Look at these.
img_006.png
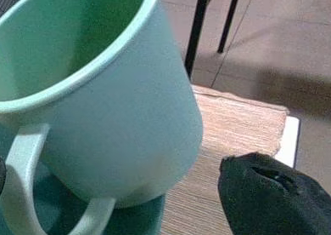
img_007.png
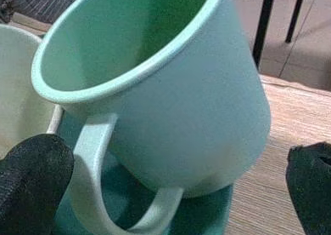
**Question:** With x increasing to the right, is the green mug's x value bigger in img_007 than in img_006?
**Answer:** yes

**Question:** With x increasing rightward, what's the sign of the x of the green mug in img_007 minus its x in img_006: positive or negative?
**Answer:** positive

